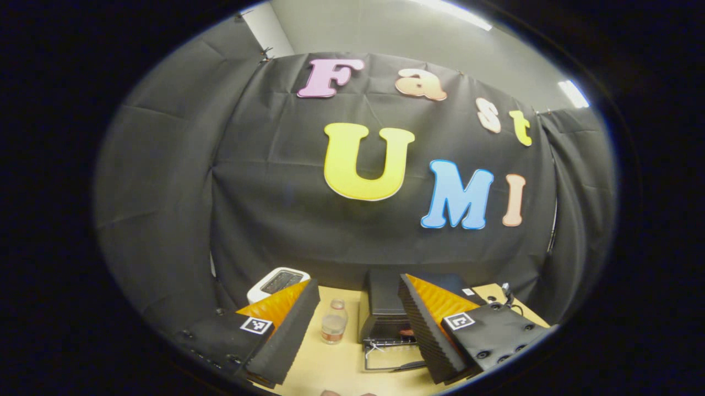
(1) Estimate the camera's range to pixel (269, 186). Report lengths in centimetres. Number only.
Solution: 64.1
(2) How far is the spot at (386, 307) from pixel (269, 186)? Report lengths in centimetres. Number only.
Solution: 62.0
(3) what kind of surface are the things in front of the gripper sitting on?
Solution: they're on a light, wood-coloured tabletop.
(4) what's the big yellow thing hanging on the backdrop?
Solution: a letter u
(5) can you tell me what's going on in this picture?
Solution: a fisheye view shows two gripper fingers with black and orange parts over a table with a clear container, a black boxy object and a white device, in front of a dark cloth with colourful letters spelling "fast umi".
(6) I want to know how far the spot at (386, 307) is from the camera. Report lengths in centimetres. Number only.
Solution: 35.1
